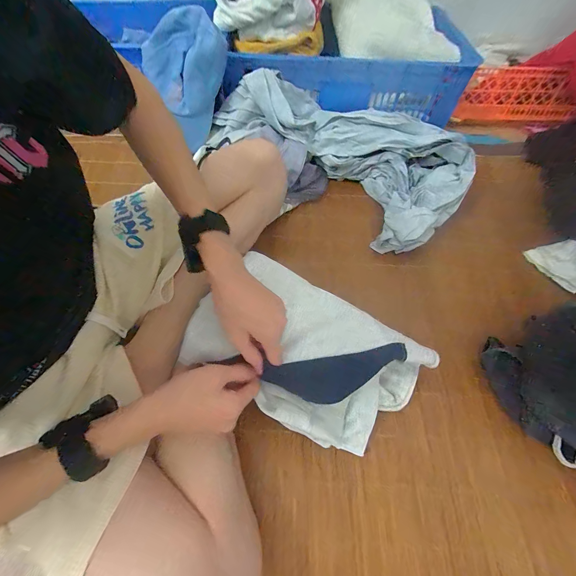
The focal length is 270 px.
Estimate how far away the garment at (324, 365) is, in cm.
39.6
